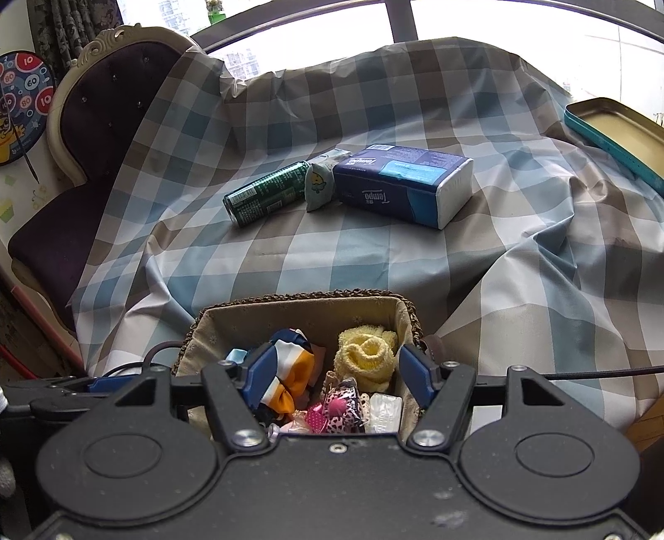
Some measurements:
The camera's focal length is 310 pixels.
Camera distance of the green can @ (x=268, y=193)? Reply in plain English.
Looks like 43.5 cm.
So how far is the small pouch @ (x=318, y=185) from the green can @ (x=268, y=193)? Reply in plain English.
Estimated: 8.3 cm.
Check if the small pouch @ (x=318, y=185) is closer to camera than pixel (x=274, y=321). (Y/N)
N
